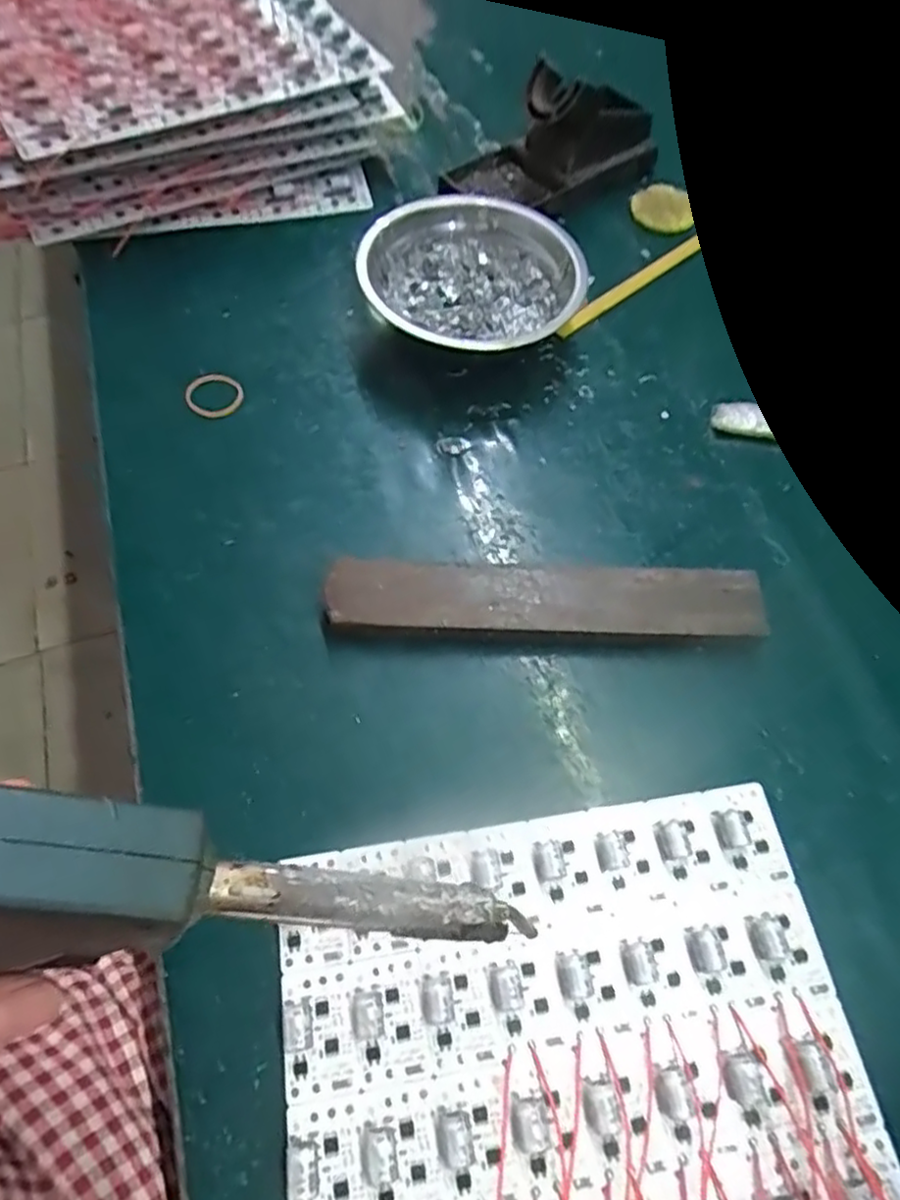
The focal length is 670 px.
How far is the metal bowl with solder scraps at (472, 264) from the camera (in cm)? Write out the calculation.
Edge pixels: (355, 274), (589, 274)
Real size ≈ 13.3 cm
Apparent size = 589 - 355 = 234 px
Distance = focal length * real size / apparent size = 670 * 13.3 / 234 = 38.1 cm
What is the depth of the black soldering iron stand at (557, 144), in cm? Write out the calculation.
Edge pixels: (439, 193), (651, 115)
Real size ≈ 15.2 cm
Apparent size = sqrt((651 - 439)^2 + (193 - 115)^2) = 226 px
Distance = focal length * real size / apparent size = 670 * 15.2 / 226 = 45.1 cm
